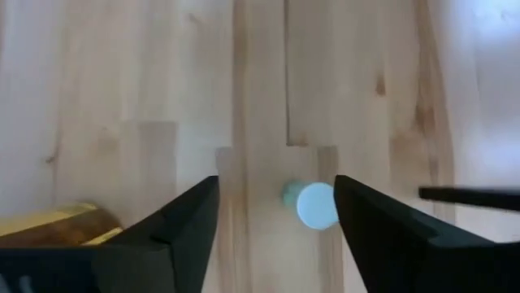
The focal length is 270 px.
Prompt: Tell me how to nudge the arm so it's aiming right at the small pale-blue capped vial at (310, 202).
Response: right: 0.019 meters / down: 0.028 meters

